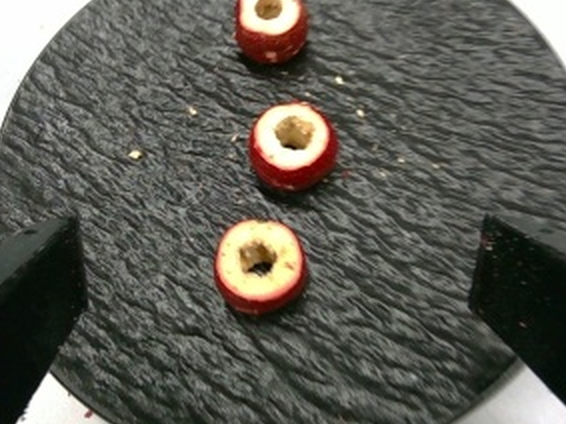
(1) Is the surface at (521, 31) less than 200 millimetres out from the lens?
Solution: Yes.
(2) What's the range from the camera to the surface at (359, 97)? Reply in plain English.
Solution: The depth is 170 millimetres.
(3) Distance of the surface at (181, 215) from camera < 200 millimetres?
Solution: Yes.
